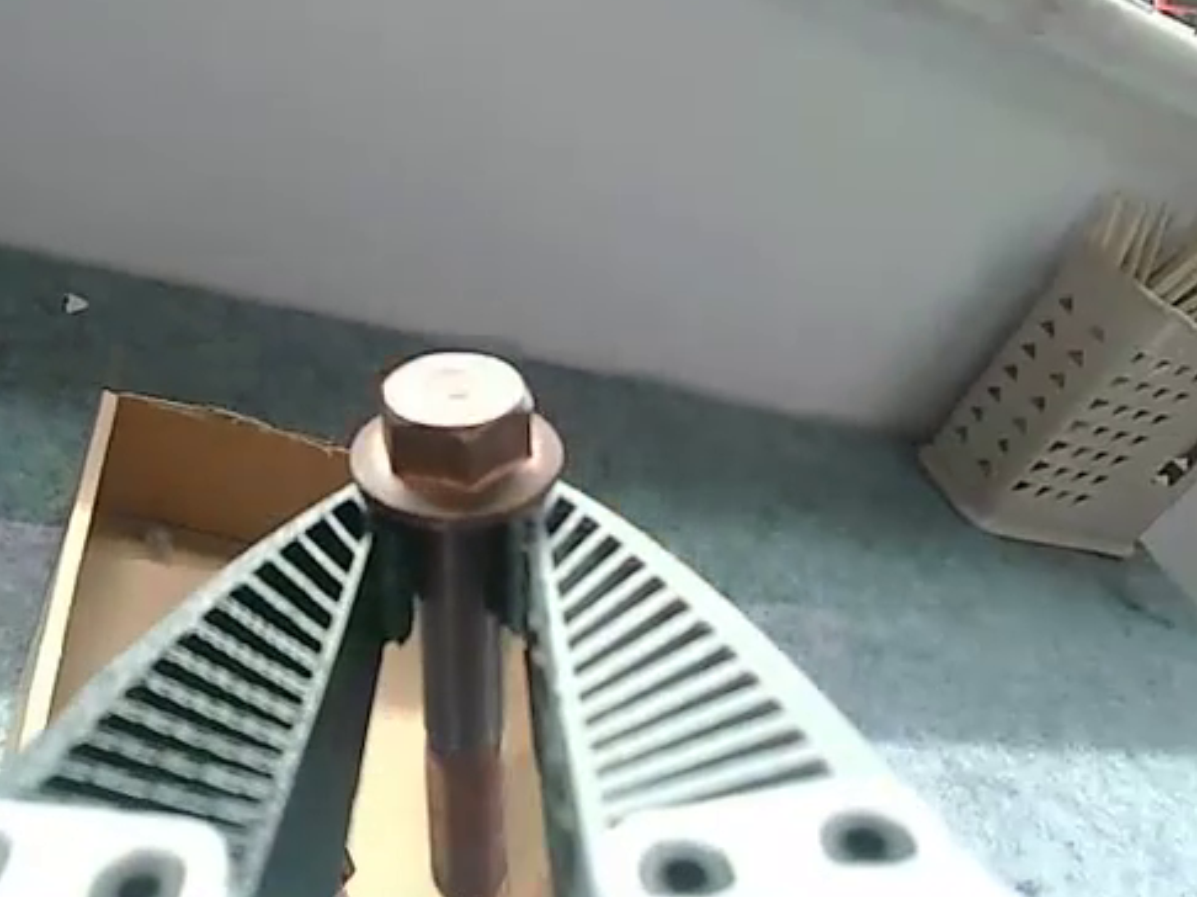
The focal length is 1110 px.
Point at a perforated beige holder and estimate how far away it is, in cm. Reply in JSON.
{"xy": [1107, 407], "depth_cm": 55.0}
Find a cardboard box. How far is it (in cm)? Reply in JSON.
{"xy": [185, 484], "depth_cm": 37.1}
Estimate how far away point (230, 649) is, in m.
0.10
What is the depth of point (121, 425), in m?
0.36
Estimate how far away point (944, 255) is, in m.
0.58
